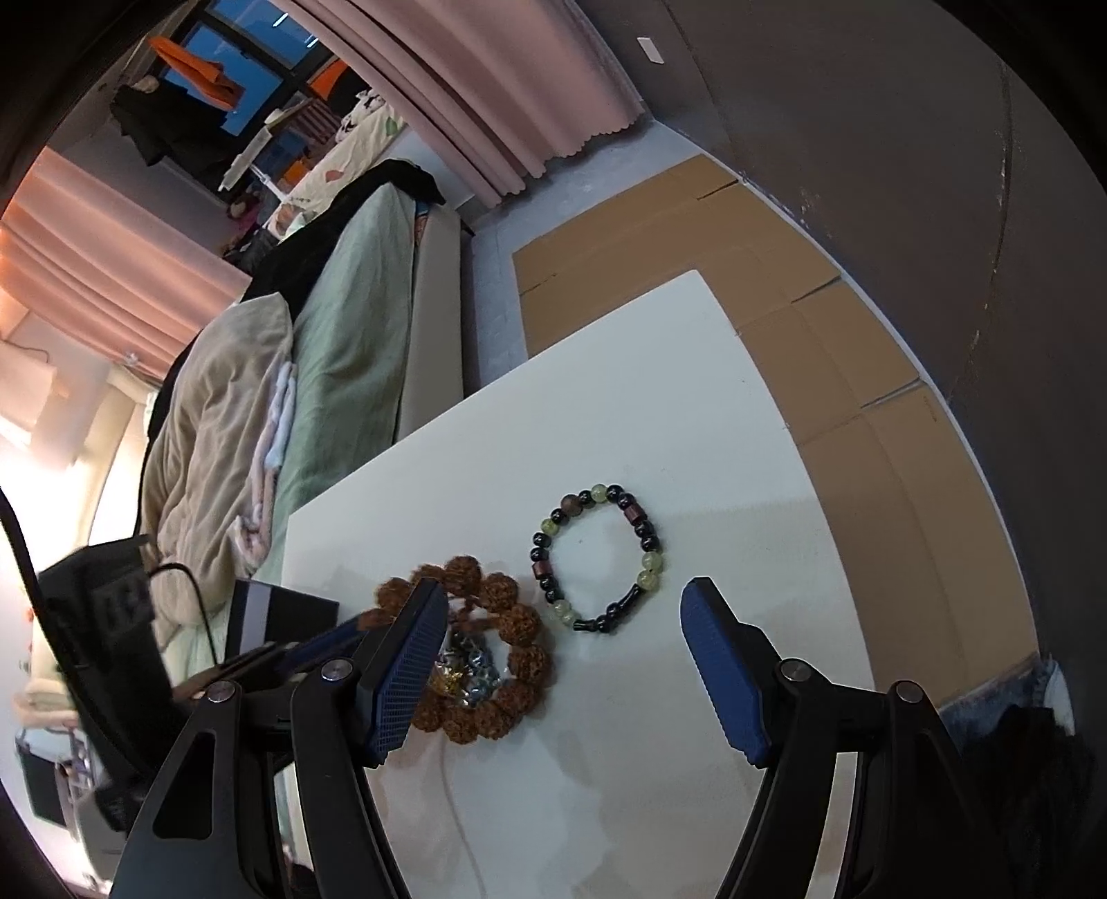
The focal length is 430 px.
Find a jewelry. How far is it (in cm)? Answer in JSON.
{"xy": [574, 503], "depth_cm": 20.1}
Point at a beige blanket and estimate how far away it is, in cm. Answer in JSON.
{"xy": [198, 469], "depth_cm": 51.8}
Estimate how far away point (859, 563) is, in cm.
46.3
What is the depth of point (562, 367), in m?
0.25
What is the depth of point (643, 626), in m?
0.17
